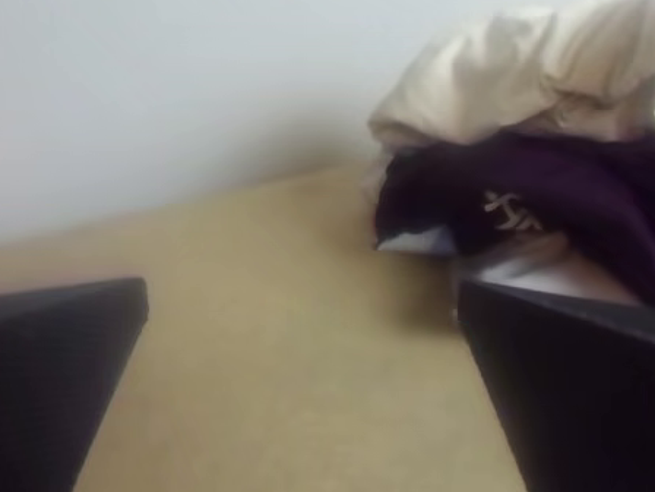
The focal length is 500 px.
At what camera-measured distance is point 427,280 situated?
1.137 feet

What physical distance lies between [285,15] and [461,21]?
0.232 m

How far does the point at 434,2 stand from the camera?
22.98 inches

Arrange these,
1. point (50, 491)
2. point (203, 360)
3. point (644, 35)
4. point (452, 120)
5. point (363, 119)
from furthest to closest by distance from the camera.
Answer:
point (363, 119)
point (203, 360)
point (452, 120)
point (644, 35)
point (50, 491)

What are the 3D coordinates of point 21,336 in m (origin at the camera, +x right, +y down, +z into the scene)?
(-0.044, 0.015, 0.063)

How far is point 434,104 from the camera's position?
0.301 metres

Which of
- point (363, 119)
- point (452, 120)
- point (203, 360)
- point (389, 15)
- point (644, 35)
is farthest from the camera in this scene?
point (363, 119)

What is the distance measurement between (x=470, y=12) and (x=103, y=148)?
556 mm

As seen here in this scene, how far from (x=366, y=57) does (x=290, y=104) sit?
0.120 metres

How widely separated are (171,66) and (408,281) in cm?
46.5

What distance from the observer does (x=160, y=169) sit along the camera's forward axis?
69.7 centimetres

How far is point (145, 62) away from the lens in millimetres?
619

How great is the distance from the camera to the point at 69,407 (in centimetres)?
7.7

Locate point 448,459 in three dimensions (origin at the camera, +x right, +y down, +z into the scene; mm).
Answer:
(57, 102, 219)

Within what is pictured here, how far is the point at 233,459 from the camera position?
0.815 feet

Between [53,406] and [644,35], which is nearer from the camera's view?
[53,406]

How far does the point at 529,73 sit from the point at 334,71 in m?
0.421

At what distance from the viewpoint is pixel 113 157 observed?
688 mm

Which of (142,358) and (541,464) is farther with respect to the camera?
(142,358)

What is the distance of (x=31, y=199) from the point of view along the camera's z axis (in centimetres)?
72.4

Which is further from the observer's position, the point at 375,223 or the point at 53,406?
the point at 375,223

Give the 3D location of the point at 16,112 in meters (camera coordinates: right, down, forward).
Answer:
(-0.481, -0.191, 0.649)

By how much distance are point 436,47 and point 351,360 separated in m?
0.209
